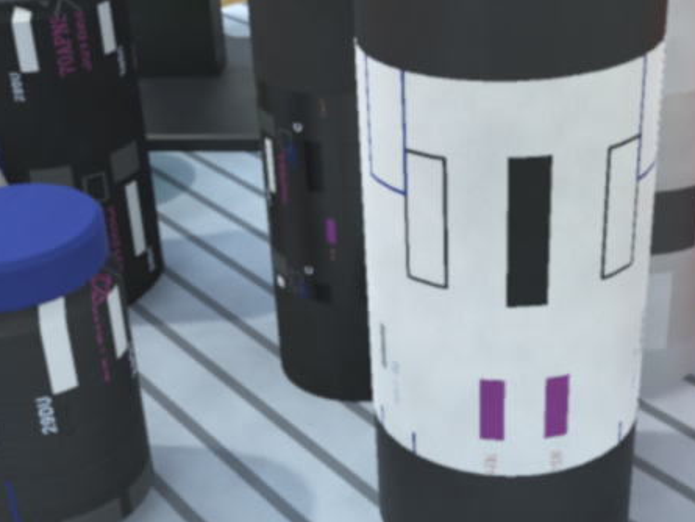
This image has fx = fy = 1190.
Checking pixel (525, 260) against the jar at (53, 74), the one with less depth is pixel (525, 260).
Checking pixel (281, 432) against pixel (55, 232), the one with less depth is pixel (55, 232).
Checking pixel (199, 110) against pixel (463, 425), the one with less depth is pixel (463, 425).
